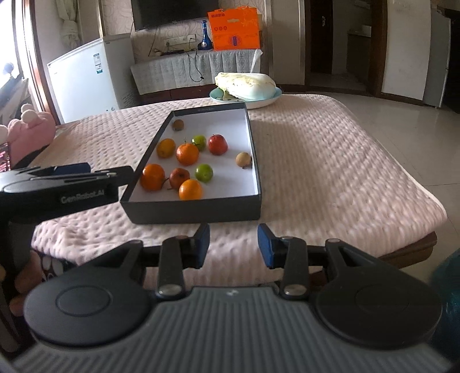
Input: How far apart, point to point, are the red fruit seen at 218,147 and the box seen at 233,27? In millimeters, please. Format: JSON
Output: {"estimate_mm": 1590}
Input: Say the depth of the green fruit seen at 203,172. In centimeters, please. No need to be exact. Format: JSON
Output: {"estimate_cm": 30}
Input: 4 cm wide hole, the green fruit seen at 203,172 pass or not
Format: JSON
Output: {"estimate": true}
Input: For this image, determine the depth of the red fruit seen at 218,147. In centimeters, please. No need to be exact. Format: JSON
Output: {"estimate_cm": 35}
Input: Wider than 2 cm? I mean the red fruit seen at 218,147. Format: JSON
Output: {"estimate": true}
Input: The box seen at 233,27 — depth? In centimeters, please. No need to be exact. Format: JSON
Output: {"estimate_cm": 144}
